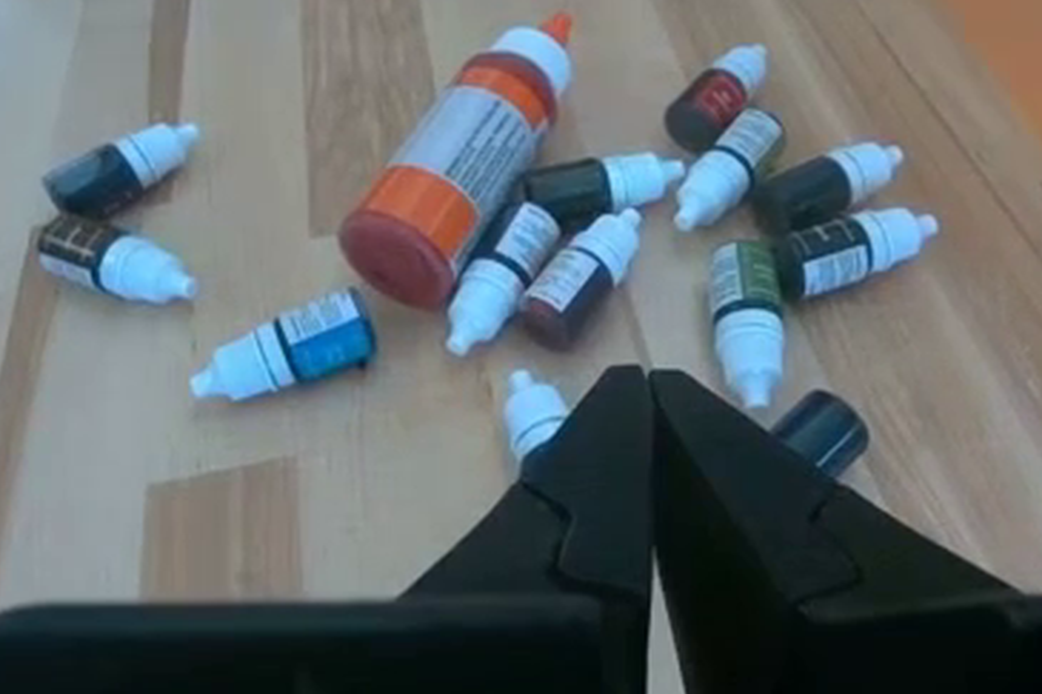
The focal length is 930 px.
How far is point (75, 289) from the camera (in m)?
0.275
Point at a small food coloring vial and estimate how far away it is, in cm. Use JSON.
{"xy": [92, 252], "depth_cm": 26.1}
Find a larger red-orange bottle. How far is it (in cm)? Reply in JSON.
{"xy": [435, 195], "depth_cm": 25.2}
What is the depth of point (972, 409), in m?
0.239
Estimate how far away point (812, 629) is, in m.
0.056
